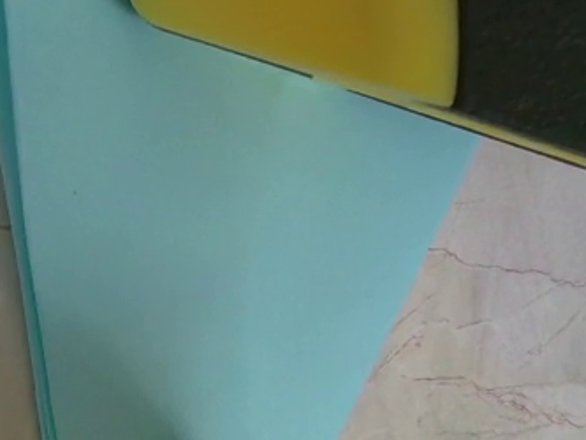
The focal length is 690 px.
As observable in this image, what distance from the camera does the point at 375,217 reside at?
0.114 metres

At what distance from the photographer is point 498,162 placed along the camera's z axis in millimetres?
143

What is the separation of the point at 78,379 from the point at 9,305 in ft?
0.042

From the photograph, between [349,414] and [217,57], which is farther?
[349,414]

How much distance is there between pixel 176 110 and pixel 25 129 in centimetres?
2.0

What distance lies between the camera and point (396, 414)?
0.128 meters

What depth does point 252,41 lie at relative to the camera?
0.065 m

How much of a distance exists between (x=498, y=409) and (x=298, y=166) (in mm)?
84

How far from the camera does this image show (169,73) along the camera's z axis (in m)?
0.085

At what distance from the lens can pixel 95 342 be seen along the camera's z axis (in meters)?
0.080

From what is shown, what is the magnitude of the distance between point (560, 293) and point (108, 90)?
4.97 inches

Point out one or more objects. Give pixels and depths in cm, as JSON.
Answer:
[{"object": "folded turquoise paper", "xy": [197, 264], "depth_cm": 8.9}]

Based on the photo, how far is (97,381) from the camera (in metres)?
0.080

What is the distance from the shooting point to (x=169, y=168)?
0.086m

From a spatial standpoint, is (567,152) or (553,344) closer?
(567,152)

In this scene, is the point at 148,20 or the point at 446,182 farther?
the point at 446,182

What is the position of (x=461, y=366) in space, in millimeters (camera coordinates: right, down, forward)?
(33, 29, 142)

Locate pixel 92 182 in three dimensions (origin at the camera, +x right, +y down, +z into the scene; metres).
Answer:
(-0.023, -0.004, 0.078)
